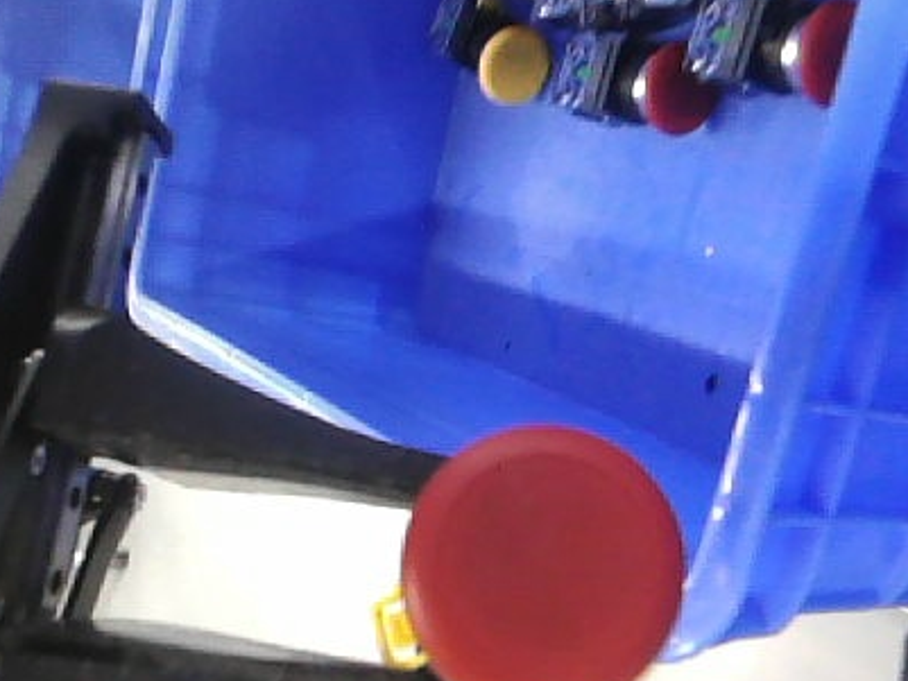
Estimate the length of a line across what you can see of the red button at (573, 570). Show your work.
Real span ≈ 3.5 cm
Edge pixels: (404, 570), (682, 570)
Apparent span = 682 − 404 = 278 px
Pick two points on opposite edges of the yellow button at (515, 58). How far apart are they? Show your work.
Real span ≈ 3.4 cm
Edge pixels: (515, 26), (515, 102)
Apparent span = 102 − 26 = 76 px
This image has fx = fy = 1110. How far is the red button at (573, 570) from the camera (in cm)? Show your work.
Distance from the camera = focal length × real span / apparent span = 1110 × 3.5 / 278 = 14.0 cm
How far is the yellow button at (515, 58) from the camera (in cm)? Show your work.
Distance from the camera = focal length × real span / apparent span = 1110 × 3.4 / 76 = 49.7 cm
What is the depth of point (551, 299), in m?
0.525
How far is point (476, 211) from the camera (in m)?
0.574
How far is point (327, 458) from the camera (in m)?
0.173
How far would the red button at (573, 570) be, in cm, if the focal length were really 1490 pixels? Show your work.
Distance from the camera = focal length × real span / apparent span = 1490 × 3.5 / 278 = 18.8 cm
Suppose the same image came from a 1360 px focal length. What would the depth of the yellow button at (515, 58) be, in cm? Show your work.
Distance from the camera = focal length × real span / apparent span = 1360 × 3.4 / 76 = 60.8 cm
